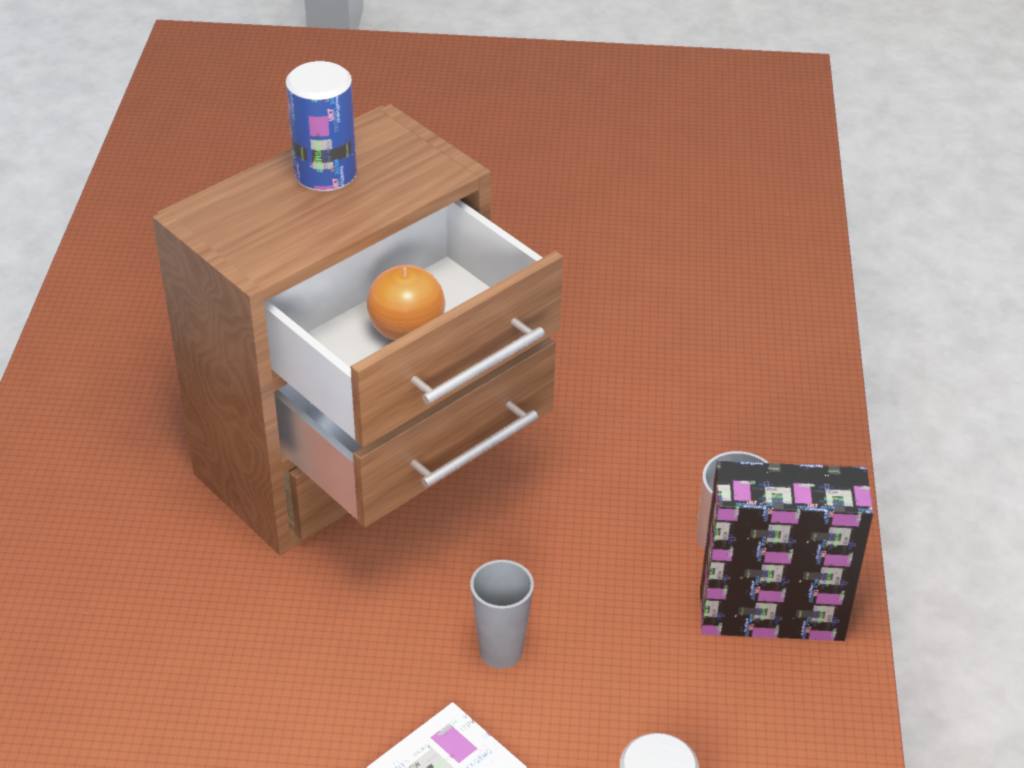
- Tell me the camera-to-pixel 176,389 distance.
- 2.16 meters
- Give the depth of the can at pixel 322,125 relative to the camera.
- 1.76 meters
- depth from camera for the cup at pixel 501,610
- 1.77 meters
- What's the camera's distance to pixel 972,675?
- 2.68 meters
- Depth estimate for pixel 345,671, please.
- 1.84 meters
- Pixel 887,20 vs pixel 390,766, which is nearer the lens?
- pixel 390,766
